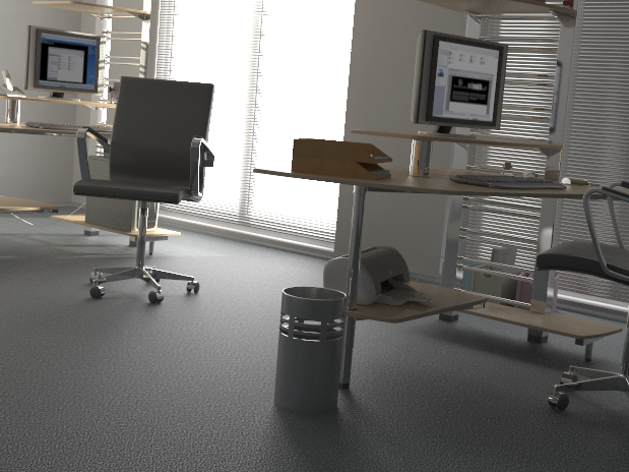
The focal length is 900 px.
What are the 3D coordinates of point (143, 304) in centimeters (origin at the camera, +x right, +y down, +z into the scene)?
(-79, 31, 419)

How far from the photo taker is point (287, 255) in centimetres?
589

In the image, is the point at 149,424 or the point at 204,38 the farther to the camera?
the point at 204,38

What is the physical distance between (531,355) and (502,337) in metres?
0.30

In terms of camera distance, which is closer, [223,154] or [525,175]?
[525,175]

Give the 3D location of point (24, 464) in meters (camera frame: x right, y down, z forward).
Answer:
(-0.73, 0.58, 2.33)

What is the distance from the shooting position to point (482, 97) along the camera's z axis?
3.82 metres

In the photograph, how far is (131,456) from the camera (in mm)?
2429

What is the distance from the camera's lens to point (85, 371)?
3.12 metres

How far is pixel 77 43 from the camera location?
5491mm

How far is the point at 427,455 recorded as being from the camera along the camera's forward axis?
8.51 feet

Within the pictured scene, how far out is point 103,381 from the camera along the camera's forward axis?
303 cm

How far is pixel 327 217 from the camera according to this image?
595cm

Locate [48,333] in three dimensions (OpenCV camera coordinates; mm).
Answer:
(-1043, 379, 3578)

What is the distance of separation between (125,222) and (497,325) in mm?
2361

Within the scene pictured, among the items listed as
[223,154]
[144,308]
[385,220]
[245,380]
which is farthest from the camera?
[223,154]

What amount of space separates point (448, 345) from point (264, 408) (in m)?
1.24

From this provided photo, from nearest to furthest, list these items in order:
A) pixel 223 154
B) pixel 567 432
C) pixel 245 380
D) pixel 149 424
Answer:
pixel 149 424
pixel 567 432
pixel 245 380
pixel 223 154

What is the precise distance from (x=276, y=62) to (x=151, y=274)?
239cm

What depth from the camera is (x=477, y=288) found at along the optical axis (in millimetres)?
4801

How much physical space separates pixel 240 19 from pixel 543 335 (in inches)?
140

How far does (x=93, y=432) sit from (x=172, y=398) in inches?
15.1
